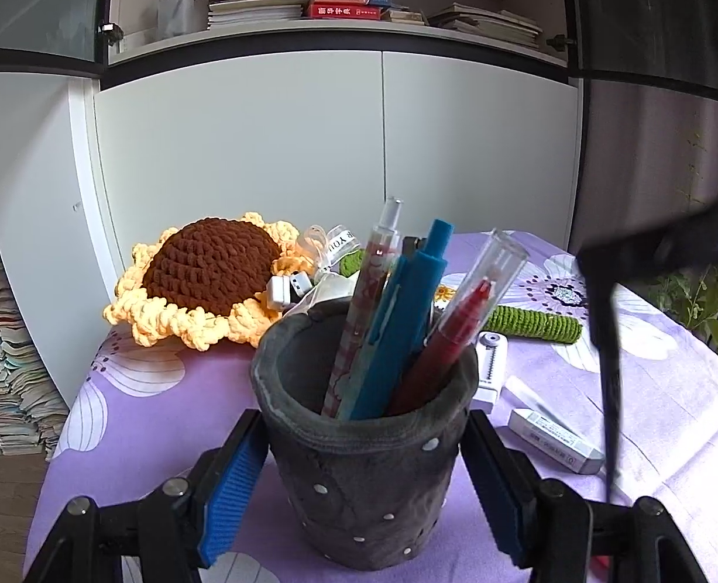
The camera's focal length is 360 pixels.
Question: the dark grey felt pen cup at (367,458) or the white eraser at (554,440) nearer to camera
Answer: the dark grey felt pen cup

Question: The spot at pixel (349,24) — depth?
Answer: 52.2cm

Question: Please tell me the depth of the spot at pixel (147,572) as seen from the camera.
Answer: 4.2cm

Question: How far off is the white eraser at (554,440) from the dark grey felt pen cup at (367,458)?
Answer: 14.2cm

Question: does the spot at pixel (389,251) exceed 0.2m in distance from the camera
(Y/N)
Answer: N

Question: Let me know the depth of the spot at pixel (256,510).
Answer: 14.9cm

